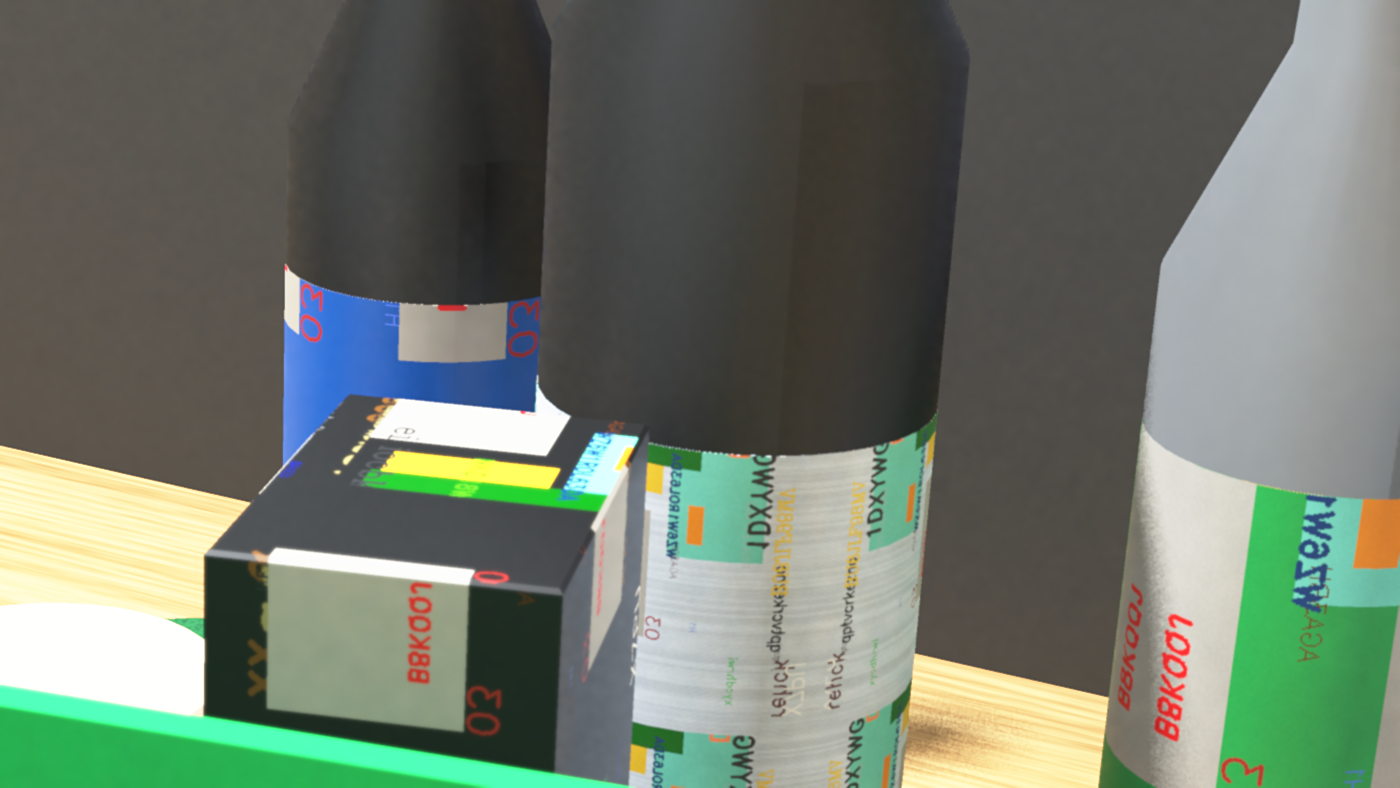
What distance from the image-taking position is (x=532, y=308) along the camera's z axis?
25.38 inches

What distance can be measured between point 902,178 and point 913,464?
2.58 inches

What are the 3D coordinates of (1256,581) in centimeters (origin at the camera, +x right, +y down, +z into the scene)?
(11.8, 4.0, 54.9)

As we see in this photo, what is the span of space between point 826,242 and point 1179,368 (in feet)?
0.298

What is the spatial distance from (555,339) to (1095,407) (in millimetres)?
277

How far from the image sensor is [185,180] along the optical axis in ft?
2.919

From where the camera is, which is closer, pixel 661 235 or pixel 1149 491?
pixel 661 235

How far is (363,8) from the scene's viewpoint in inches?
24.86

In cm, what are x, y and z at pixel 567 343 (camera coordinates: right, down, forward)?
(-2.8, -1.1, 54.0)

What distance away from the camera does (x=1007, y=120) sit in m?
0.765

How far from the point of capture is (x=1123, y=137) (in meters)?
0.752

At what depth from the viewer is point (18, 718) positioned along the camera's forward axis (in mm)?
361

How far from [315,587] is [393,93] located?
0.230 meters

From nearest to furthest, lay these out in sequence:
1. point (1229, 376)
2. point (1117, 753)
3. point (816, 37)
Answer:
point (816, 37) → point (1229, 376) → point (1117, 753)

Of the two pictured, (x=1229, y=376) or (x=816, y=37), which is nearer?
(x=816, y=37)

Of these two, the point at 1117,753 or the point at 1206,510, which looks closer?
the point at 1206,510

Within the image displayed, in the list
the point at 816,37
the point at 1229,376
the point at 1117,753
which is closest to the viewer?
the point at 816,37

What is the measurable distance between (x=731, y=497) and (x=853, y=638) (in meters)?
0.045

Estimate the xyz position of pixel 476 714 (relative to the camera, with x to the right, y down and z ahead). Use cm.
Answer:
(-3.6, 5.2, 42.1)

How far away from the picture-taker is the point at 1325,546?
1.779 ft

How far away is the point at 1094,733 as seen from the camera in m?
0.775

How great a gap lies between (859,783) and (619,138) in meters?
0.153

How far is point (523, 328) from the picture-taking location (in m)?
0.644
